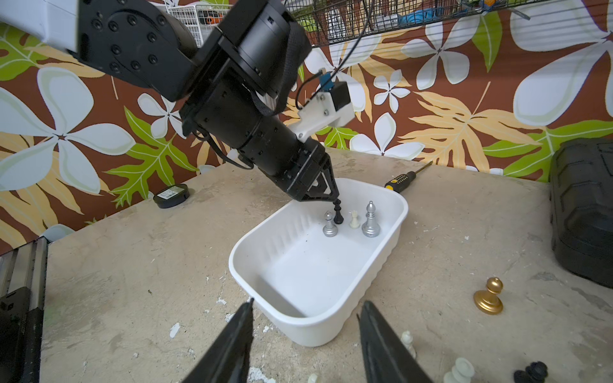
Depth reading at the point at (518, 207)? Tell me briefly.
0.364 metres.
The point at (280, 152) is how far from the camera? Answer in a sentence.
I'd estimate 0.240 metres.
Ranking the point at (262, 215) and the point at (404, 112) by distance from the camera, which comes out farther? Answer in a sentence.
The farther one is the point at (404, 112).
